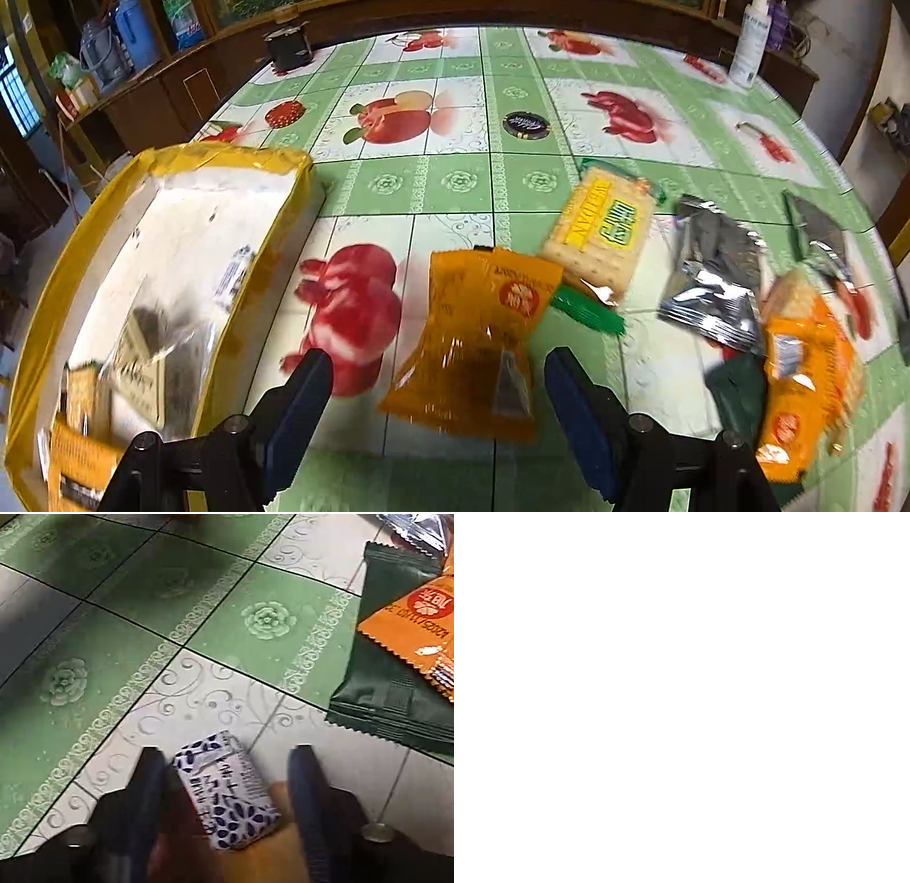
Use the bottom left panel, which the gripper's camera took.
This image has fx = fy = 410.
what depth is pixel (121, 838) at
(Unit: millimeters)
Relative to the camera, pixel (121, 838) sits at a depth of 83 mm.

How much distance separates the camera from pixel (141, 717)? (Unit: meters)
The distance between the lens and pixel (141, 717) is 0.147 m.

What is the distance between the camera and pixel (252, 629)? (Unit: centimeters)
Pixel (252, 629) sits 16.3 cm from the camera.

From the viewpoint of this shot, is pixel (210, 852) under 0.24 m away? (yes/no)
Yes

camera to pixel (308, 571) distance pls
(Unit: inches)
The depth of pixel (308, 571) is 7.0 in.

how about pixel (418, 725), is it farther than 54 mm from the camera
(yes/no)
Yes

